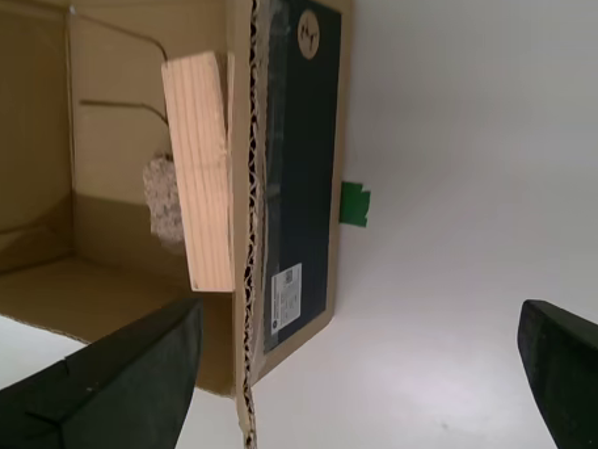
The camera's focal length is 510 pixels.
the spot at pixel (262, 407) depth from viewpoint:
14.4 in
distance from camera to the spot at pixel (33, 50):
14.6 in
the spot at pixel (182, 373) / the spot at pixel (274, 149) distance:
5.9 in
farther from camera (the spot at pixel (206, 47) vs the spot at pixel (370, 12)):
the spot at pixel (206, 47)
